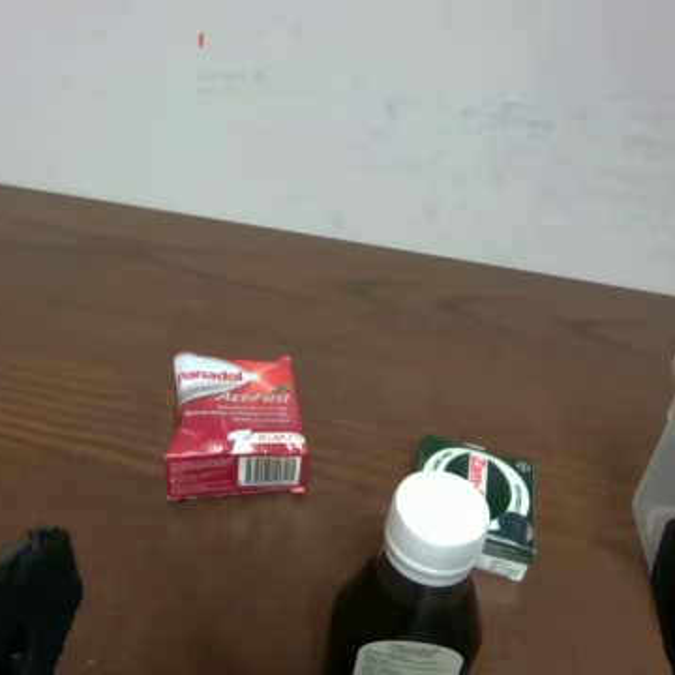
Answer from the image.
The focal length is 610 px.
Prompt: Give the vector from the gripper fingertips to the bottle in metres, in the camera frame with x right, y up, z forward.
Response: (0.017, -0.052, 0.092)

